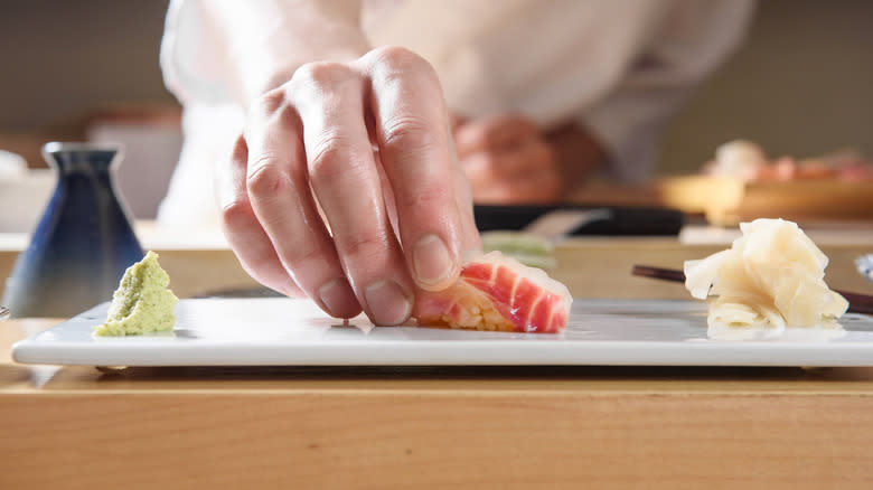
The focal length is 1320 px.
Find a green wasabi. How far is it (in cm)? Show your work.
Position in the image: (140, 301)
Opposite edges: (118, 336), (162, 269)
Size in the image = √((162 − 118)² + (336 − 269)²) = 80 px
True size ≈ 2.6 cm
Depth = focal length × true size ÷ size in the image = 1320 × 2.6 ÷ 80 = 42.9 cm
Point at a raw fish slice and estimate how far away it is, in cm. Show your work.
Position in the image: (497, 299)
Opposite edges: (415, 299), (571, 298)
Size in the image = √((571 − 415)² + (299 − 298)²) = 156 px
True size ≈ 5.2 cm
Depth = focal length × true size ÷ size in the image = 1320 × 5.2 ÷ 156 = 44.0 cm
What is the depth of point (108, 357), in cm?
38.3
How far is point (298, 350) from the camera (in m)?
0.384
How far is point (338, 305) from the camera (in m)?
0.462
